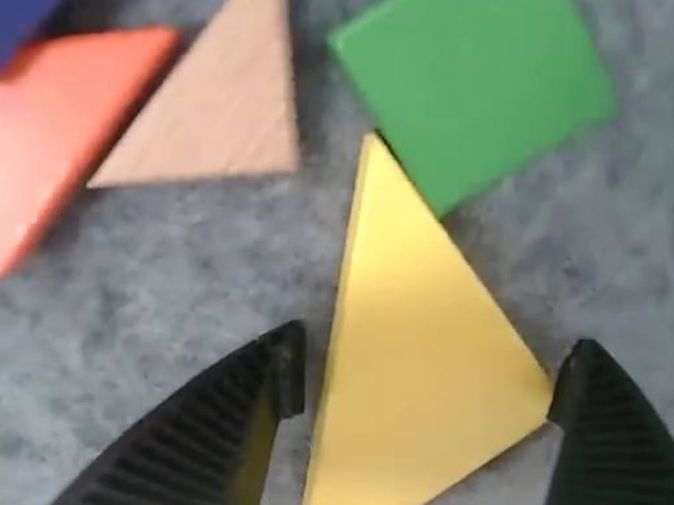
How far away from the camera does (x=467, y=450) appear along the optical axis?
12.0cm

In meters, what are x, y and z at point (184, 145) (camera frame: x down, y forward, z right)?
(-0.017, 0.094, -0.024)

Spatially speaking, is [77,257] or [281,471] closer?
[77,257]

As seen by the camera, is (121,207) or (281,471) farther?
(281,471)

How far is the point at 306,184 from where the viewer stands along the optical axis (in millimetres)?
107

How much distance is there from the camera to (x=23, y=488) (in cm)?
12.5

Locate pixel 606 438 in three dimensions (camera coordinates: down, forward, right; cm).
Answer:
(2.8, 9.2, 4.1)

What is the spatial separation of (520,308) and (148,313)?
7.2 cm

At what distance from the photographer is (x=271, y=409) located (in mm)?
108

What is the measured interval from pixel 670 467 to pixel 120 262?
94 millimetres

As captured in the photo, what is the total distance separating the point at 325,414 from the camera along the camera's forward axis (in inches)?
4.58

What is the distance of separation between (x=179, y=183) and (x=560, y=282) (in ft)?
0.245

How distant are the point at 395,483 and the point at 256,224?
0.060 metres

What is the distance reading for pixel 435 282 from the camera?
107 mm

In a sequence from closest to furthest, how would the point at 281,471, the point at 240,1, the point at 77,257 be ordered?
1. the point at 240,1
2. the point at 77,257
3. the point at 281,471

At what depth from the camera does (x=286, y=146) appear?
0.311 ft

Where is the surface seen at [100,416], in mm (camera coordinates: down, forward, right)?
(33, 121, -48)

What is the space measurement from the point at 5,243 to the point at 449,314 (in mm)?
76

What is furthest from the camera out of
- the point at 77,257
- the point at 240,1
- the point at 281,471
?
the point at 281,471

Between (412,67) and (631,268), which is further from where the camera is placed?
(631,268)

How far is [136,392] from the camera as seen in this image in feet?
0.392

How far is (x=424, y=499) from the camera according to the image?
0.407 ft
